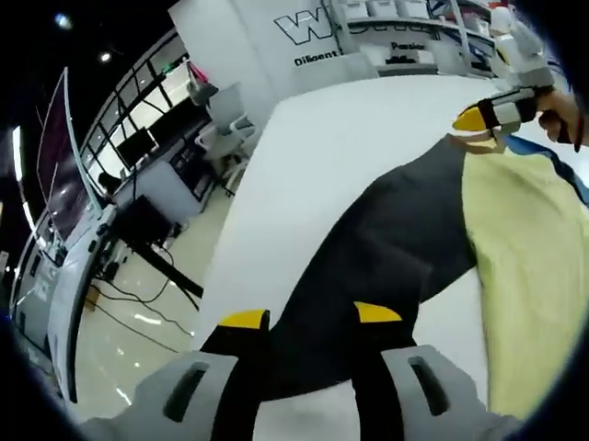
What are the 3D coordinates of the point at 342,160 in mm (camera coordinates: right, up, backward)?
(67, 92, -284)

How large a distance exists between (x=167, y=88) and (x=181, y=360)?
3.665 m

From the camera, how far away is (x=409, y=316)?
11.6 centimetres

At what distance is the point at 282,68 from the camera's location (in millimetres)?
1822

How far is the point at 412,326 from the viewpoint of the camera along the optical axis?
0.111 metres

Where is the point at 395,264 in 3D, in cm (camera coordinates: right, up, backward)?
(7.9, -3.6, -14.4)

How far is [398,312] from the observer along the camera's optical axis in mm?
120

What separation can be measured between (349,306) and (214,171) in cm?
214.8

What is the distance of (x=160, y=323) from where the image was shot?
1078 mm

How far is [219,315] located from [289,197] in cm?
17.4

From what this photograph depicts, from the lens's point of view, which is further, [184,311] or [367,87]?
[184,311]

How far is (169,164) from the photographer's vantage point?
139.7 cm

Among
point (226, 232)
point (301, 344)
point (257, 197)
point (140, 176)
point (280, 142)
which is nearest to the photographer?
point (301, 344)

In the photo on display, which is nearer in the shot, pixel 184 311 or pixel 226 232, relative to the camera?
pixel 226 232

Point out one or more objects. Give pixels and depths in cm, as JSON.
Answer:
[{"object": "garment", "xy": [414, 230], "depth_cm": 15.7}, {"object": "white bench", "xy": [340, 129], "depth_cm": 36.5}]

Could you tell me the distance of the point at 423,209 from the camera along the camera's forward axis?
0.552ft

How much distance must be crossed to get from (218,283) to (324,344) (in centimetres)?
13.9

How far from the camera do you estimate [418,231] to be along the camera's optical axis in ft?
0.509
